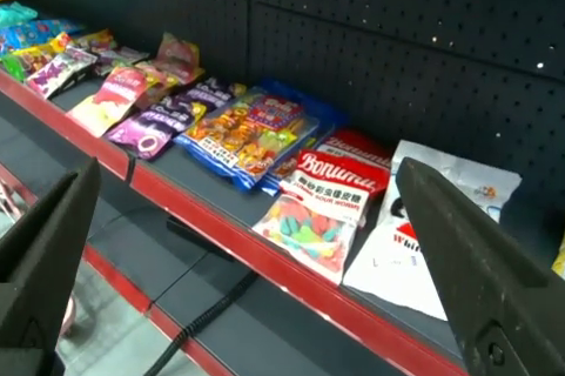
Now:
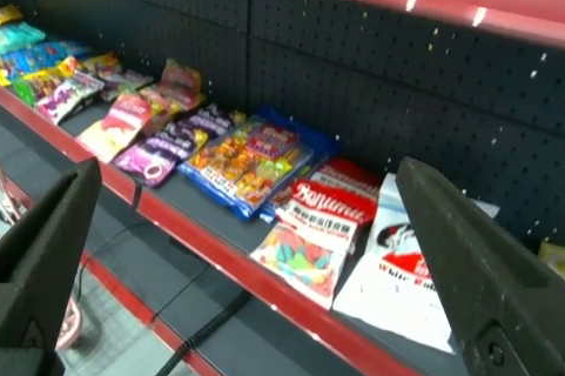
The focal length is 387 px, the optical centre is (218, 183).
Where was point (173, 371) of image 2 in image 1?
[170, 361]
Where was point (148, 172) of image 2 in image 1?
[142, 144]
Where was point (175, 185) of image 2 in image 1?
[171, 157]
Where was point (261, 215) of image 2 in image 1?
[263, 189]
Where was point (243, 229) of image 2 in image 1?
[244, 202]
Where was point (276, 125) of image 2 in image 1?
[279, 96]
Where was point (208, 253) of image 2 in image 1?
[206, 228]
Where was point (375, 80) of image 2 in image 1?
[386, 41]
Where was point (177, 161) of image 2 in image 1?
[174, 133]
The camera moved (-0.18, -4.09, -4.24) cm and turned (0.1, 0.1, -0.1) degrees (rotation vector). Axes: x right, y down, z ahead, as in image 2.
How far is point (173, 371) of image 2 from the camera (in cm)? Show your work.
In image 1: (170, 361)
Lens distortion: small
Corrected for the turn = (170, 361) rotated by (-0.1, -0.1, 0.1) degrees = (169, 362)
Parallax in y = 362 - 371 = -9 px, too small to triangulate
Depth by eye ≈ 89.8 cm
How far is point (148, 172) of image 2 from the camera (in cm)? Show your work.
In image 1: (142, 144)
Lens distortion: small
Corrected for the turn = (142, 144) rotated by (-0.1, -0.1, 0.1) degrees = (141, 145)
Parallax in y = 145 - 172 = -27 px
Pixels from centre = 145 - 183 = -38 px
Depth = (focal length · move down - pixels from centre · move ahead) / parallax = (387 · (-4.09) - (-38) · (-4.24)) / (-27) = (-1582.83 - 161.12) / (-27) = -1743.95 / (-27) = 64.6 cm
